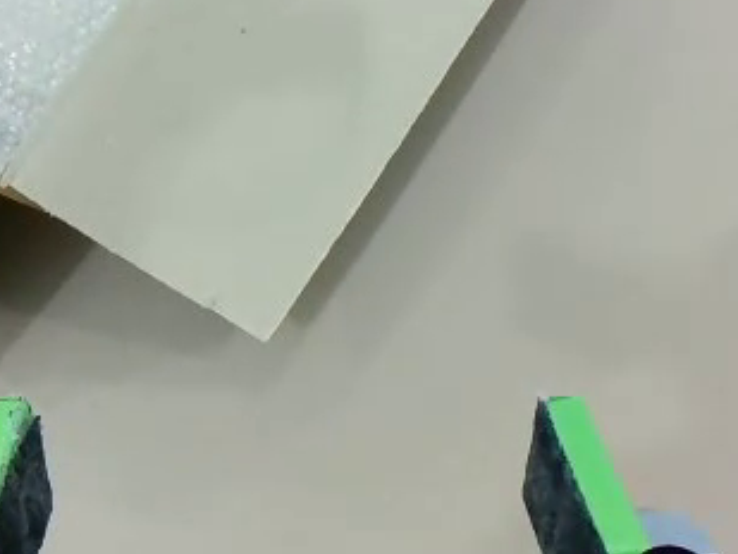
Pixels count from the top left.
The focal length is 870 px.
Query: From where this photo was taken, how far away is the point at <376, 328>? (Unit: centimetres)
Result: 39.5 centimetres
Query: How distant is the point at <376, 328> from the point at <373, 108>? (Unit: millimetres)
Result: 101 millimetres
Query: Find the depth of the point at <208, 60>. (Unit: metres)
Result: 0.326 metres
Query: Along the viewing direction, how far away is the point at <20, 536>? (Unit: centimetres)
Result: 11.2 centimetres
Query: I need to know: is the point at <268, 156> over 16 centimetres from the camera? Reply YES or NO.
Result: YES
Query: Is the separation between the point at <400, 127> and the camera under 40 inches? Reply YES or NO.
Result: YES
